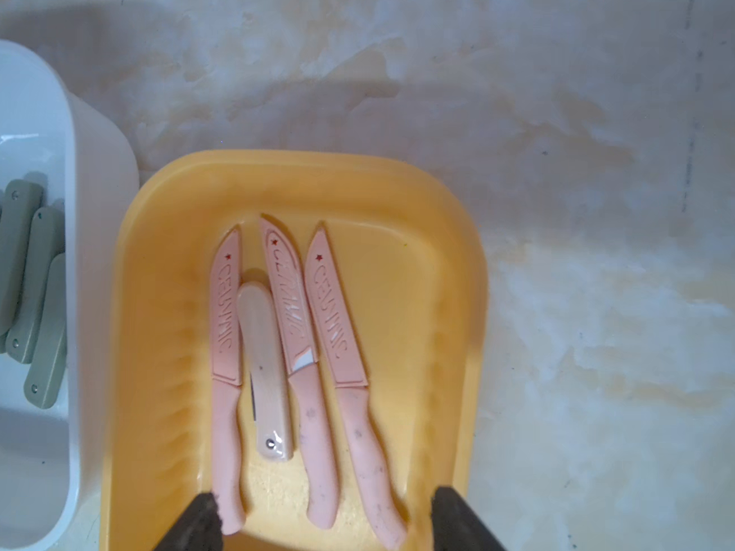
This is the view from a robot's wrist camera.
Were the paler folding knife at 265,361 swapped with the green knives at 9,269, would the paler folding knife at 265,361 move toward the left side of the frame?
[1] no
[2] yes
2
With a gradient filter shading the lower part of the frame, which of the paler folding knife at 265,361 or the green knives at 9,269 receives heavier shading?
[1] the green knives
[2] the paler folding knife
2
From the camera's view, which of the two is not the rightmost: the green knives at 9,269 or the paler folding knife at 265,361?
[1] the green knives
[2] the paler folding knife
1
